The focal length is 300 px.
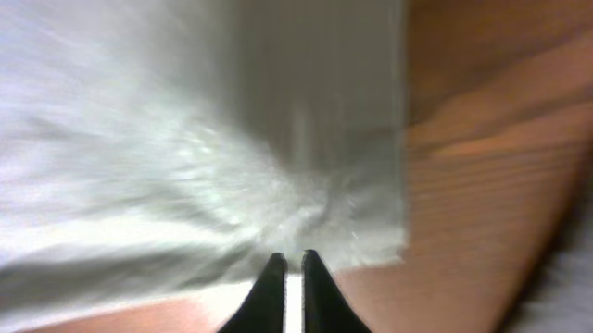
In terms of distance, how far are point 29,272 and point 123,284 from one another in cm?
4.3

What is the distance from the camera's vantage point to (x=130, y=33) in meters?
0.10

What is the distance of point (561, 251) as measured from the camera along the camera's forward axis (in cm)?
13.9

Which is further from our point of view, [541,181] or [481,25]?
[541,181]

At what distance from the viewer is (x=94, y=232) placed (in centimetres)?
13.5

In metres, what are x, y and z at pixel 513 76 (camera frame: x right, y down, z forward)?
(0.084, -0.034, 0.113)

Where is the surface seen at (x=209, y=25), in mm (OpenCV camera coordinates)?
(-29, -49, 104)

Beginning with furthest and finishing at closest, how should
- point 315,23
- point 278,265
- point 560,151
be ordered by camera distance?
point 560,151
point 315,23
point 278,265

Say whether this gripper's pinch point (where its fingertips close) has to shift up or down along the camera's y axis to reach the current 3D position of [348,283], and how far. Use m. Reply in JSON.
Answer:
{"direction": "down", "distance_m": 0.025}

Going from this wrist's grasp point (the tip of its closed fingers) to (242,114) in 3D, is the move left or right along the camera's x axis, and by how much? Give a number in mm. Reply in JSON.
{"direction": "left", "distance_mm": 20}

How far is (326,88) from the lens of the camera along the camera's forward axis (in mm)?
113

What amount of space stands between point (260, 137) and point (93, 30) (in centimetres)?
6.9

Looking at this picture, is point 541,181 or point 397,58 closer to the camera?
point 397,58

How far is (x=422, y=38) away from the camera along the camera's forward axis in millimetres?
107

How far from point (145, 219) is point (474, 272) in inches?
6.30

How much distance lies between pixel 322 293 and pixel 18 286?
6.31 inches

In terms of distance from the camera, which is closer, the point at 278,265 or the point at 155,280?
the point at 278,265

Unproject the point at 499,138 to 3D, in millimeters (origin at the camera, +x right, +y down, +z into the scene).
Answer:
(85, -11, 123)

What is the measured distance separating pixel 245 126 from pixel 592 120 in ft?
0.46

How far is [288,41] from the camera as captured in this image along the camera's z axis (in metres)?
0.11

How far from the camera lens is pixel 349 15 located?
104 millimetres

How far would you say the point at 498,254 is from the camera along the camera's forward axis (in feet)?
0.48

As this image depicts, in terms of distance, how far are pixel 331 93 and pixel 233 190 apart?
0.187ft

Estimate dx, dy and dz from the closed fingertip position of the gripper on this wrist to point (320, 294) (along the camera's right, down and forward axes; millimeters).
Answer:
(6, -6, -29)

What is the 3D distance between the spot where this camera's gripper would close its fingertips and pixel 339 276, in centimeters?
6.1

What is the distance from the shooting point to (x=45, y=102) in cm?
11.2

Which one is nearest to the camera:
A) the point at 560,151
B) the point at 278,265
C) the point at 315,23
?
the point at 278,265
